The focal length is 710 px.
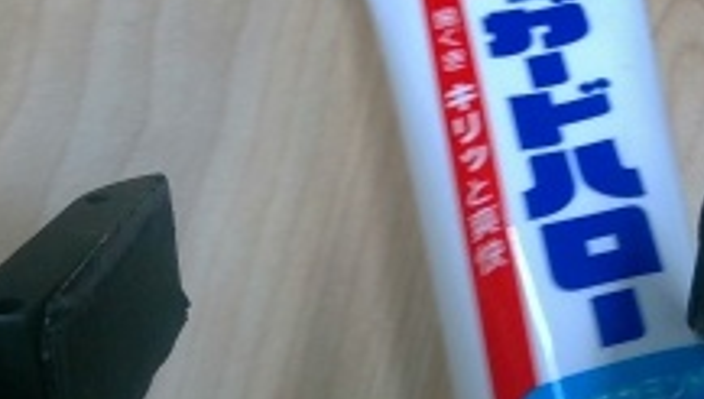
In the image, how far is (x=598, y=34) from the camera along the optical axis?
131 millimetres

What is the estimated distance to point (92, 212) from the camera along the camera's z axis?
0.092 m

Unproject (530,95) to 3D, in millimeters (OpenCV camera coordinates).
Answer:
(31, -18, 123)

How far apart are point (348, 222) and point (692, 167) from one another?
7.3 centimetres

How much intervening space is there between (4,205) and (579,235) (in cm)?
11.2

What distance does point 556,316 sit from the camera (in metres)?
0.102

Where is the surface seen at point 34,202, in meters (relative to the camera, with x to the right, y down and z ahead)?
(-0.064, 0.001, 0.145)

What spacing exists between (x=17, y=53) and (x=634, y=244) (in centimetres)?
13.3

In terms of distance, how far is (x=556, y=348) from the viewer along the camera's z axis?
10.1 cm

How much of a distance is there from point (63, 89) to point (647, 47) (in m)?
0.120

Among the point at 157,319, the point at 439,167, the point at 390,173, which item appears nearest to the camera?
the point at 157,319

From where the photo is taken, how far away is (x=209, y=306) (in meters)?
0.136

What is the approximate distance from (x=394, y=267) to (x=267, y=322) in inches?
1.05

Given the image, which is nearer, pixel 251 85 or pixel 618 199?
pixel 618 199

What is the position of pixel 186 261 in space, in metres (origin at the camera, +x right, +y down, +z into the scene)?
(-0.032, 0.012, 0.140)

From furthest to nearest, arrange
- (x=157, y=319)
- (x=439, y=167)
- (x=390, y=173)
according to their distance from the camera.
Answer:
(x=390, y=173) > (x=439, y=167) > (x=157, y=319)

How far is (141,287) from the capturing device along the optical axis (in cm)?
9.0

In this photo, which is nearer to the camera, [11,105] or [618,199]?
[618,199]

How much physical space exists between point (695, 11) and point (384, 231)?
3.49 inches

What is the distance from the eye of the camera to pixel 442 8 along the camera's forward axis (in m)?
0.135

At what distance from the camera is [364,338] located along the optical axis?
5.25 inches

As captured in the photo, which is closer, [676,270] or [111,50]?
[676,270]

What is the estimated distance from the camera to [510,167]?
114mm
